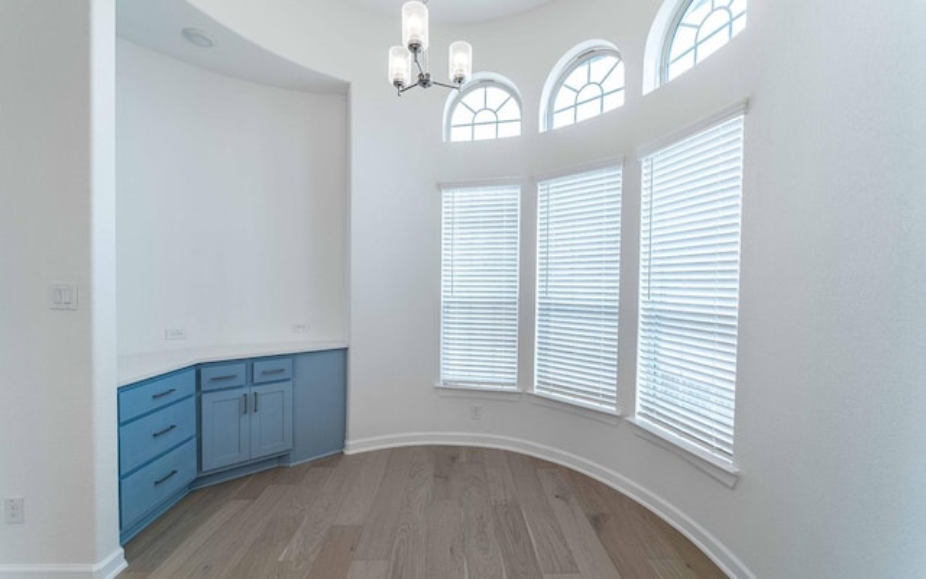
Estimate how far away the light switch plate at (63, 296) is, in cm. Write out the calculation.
Edge pixels: (50, 296), (77, 296)
Real size: about 12.7 cm
Size in the image = 77 - 50 = 27 px
Focal length: about 390 px
Depth = focal length * real size / size in the image = 390 * 12.7 / 27 = 183.4 cm
